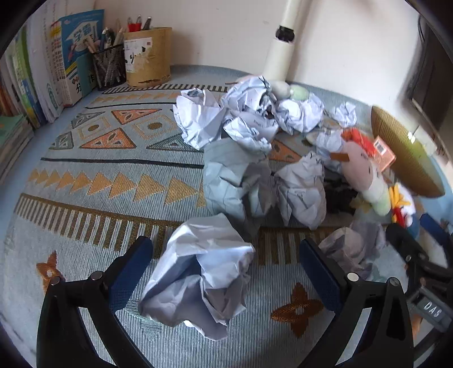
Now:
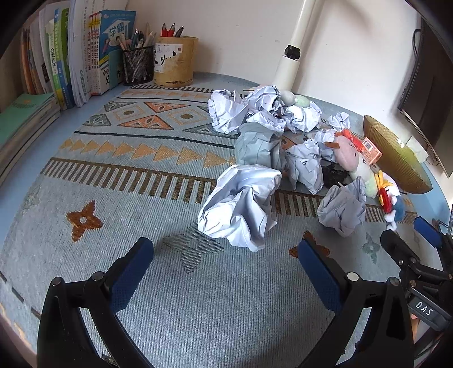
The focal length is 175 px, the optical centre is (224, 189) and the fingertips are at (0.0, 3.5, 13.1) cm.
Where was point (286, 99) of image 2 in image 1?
[279, 91]
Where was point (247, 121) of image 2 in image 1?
[223, 131]
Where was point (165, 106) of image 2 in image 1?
[132, 114]
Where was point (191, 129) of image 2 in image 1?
[156, 144]
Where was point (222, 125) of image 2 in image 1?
[191, 139]
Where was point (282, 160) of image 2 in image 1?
[266, 202]
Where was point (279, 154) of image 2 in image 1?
[259, 196]
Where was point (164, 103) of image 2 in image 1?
[132, 110]
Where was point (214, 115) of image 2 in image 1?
[180, 125]
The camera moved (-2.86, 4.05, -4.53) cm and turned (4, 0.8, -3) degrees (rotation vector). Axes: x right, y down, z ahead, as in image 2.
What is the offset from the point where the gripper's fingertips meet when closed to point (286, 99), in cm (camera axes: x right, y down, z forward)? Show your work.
Same point in image 1: (279, 91)
Lens distortion: too large to triangulate
Depth by eye ≈ 25.9 cm
Right of the camera ≈ 10.7 cm
Down from the camera ≈ -15.5 cm
From the fingertips = (right, down, depth) − fingertips = (10.7, -15.5, 25.9) − (0.0, 3.5, 13.1) = (10.7, -19.0, 12.8) cm
Between the fingers? no
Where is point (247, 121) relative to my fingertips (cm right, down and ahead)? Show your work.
Same point in image 1: (223, 131)
Lens distortion: small
Corrected for the turn = (223, 131) rotated by (-4, -0.8, 3) degrees = (223, 144)
Shift in x = 223 − 247 = -24 px
Pixels from centre = 223 − 224 = -1 px
Depth = (focal length × move right − pixels from centre × move ahead) / shift = (175 × (-2.86) − (-1) × (-4.53)) / (-24) = (-500.5 − 4.53) / (-24) = -505.03 / (-24) = 21.0 cm
Right of the camera ≈ 2.9 cm
Down from the camera ≈ -8.6 cm
From the fingertips = (right, down, depth) − fingertips = (2.9, -8.6, 21.0) − (0.0, 3.5, 13.1) = (2.9, -12.1, 7.9) cm
Between the fingers? no
